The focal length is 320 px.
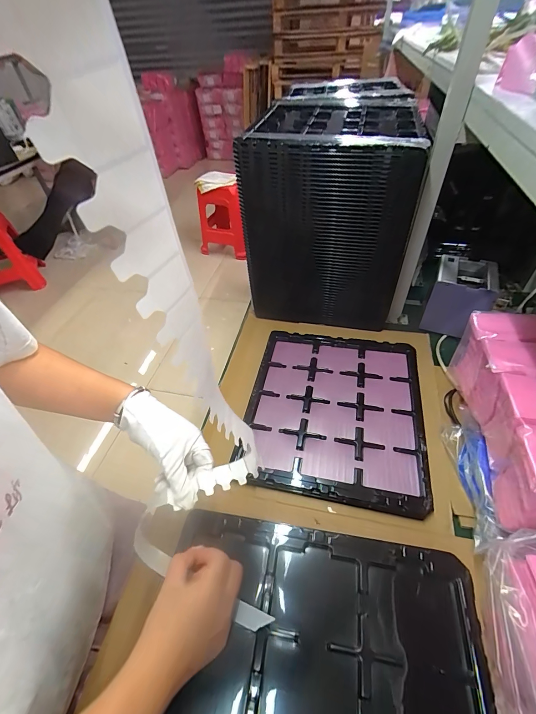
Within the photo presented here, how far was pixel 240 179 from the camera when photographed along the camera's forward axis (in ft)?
2.111

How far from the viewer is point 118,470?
0.544 meters

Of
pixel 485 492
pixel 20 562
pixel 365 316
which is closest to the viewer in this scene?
pixel 20 562

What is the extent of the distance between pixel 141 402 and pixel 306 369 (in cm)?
39.5

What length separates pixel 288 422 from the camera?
0.619 meters

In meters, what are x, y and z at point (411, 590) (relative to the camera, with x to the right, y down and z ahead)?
(0.161, 0.262, 0.360)

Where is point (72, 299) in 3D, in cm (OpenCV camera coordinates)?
(-142.3, -42.1, 232.2)

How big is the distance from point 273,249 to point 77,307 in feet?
6.855

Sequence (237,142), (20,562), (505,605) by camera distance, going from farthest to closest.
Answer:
(237,142) > (505,605) > (20,562)

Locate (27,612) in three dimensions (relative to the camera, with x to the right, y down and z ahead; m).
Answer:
(-0.201, 0.215, 0.268)

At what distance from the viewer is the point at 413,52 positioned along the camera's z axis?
42.18 inches

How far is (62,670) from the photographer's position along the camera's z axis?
1.066ft

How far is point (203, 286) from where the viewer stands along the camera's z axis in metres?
2.170

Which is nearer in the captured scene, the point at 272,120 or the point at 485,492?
the point at 485,492

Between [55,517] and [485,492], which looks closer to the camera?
[55,517]

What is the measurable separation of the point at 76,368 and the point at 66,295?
232.3 centimetres

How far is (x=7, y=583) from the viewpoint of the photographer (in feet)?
0.824

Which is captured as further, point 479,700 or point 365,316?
point 365,316

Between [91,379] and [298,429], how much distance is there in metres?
0.365

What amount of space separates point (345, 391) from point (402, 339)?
208 mm

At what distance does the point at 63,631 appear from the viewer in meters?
0.324

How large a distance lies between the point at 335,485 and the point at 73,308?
2.407 meters

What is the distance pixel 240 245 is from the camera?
2303mm
